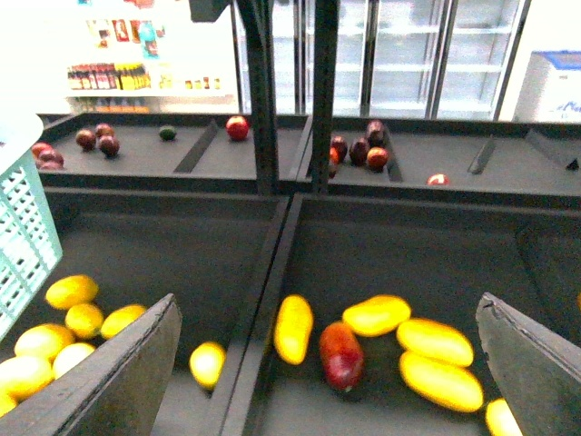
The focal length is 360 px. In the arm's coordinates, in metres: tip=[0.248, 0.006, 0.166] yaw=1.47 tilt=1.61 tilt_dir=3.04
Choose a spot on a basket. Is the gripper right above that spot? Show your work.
Basket: at (31, 252)
Where the gripper would land: below the image
Error right in the image: about -0.314 m
Error up in the image: about 0.273 m
Image right, in the arm's axes = (cos(yaw), sin(yaw)) = (cos(1.47), sin(1.47)) = (0.101, 0.995)
Image up, in the arm's axes = (-sin(yaw), cos(yaw)) = (-0.995, 0.101)
Move = error right * image right + error up * image up = -0.314 * (0.101, 0.995) + 0.273 * (-0.995, 0.101) = (-0.303, -0.285) m
Target = tip + move = (0.248, 0.006) + (-0.303, -0.285) = (-0.055, -0.279) m
Length of the move = sqrt((-0.303)^2 + (-0.285)^2) = 0.416 m
Lined up (within 0.02 m)? 0.416 >= 0.02, so no
